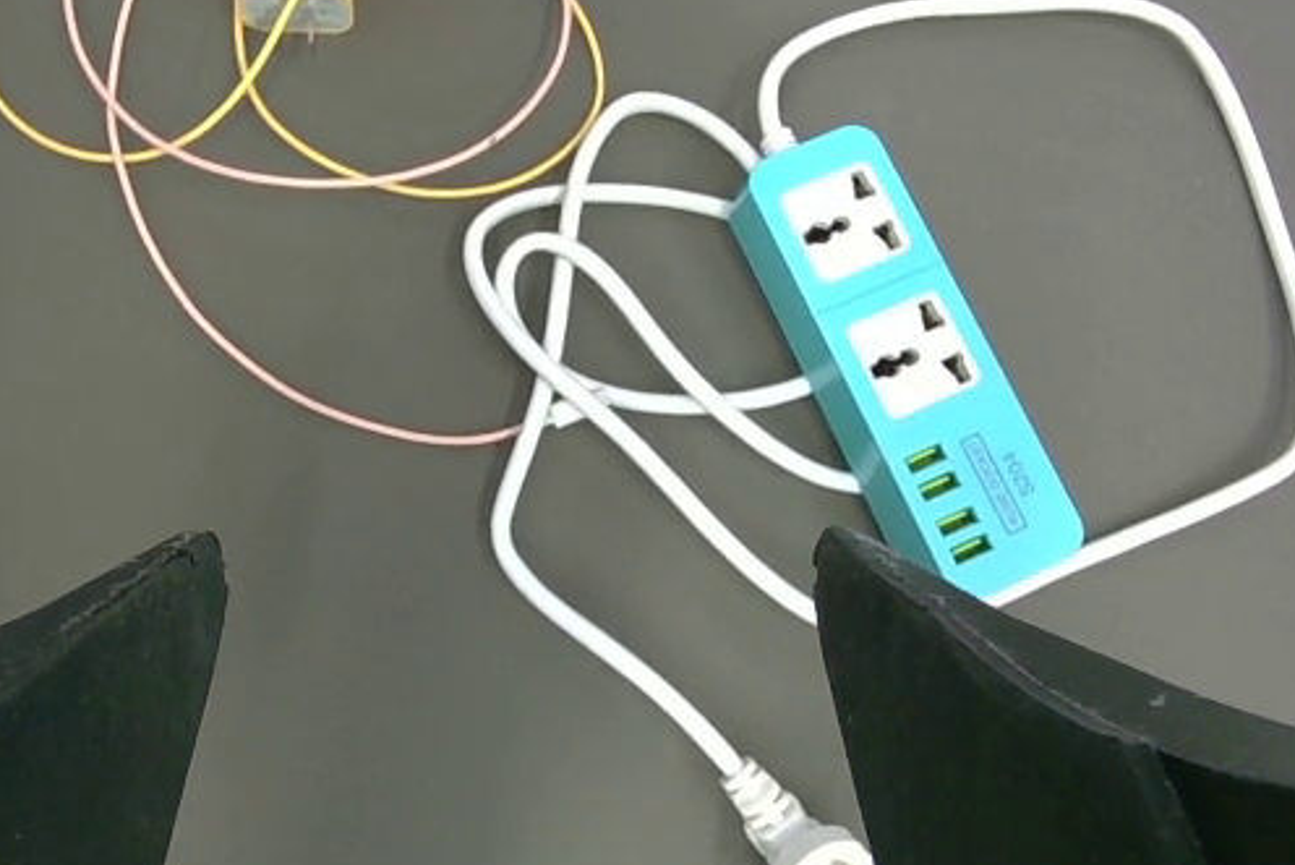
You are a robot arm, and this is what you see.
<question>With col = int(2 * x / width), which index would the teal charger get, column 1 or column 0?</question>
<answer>Column 1</answer>
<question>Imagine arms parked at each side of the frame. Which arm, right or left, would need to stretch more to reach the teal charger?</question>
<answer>Left</answer>
